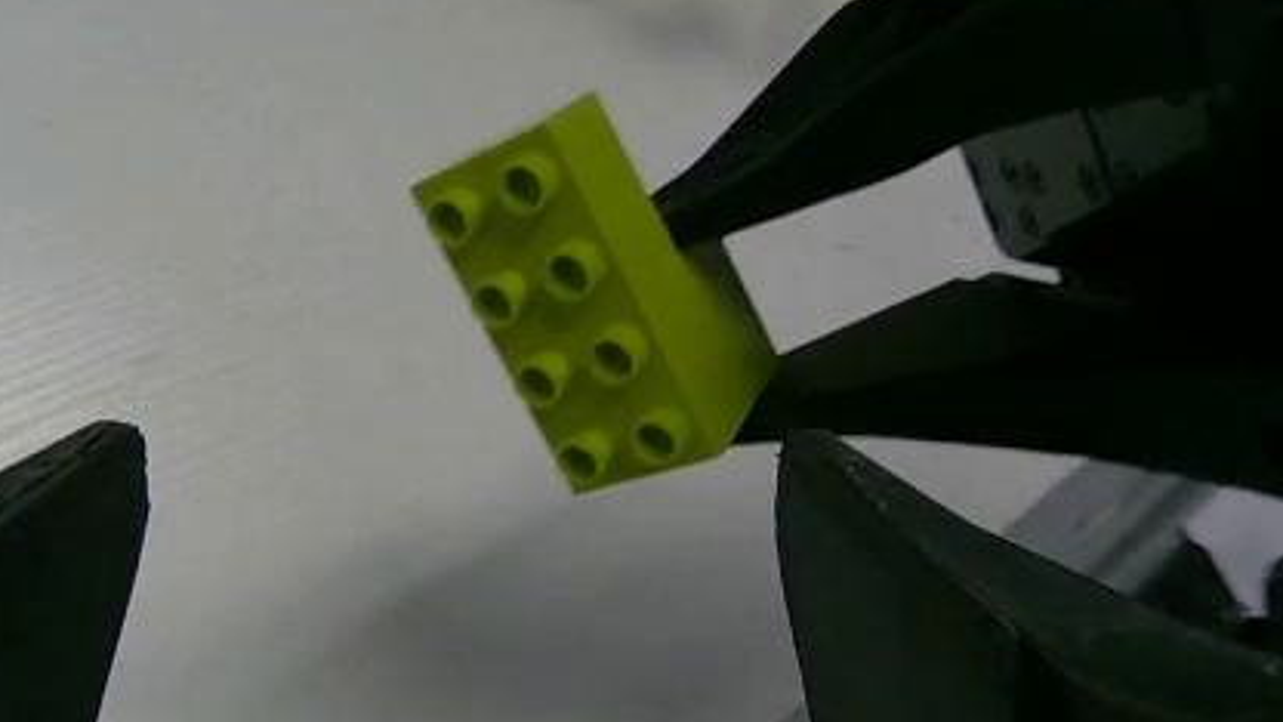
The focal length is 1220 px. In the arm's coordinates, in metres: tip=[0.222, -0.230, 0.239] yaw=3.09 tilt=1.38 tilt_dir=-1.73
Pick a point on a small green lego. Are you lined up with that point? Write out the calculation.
Small green lego: pixel (633, 344)
Spot straight below the gripper: (89, 705)
Gap right in the picture ≈ 0.044 m
Gap up in the picture ≈ 0.034 m
Picture right, in the arm's axes = (cos(yaw), sin(yaw)) = (cos(3.09), sin(3.09)) = (-0.999, 0.052)
Picture up, in the arm's axes = (-sin(yaw), cos(yaw)) = (-0.052, -0.999)
Move = gap right × picture right + gap up × picture up = 0.044 × (-0.999, 0.052) + 0.034 × (-0.052, -0.999) = (-0.046, -0.032) m
Target = tip + move = (0.222, -0.230) + (-0.046, -0.032) = (0.176, -0.262) m
Length of the move = √((-0.046)² + (-0.032)²) = 0.056 m
Lined up (within 0.02 m)? 0.056 ≥ 0.02, so no
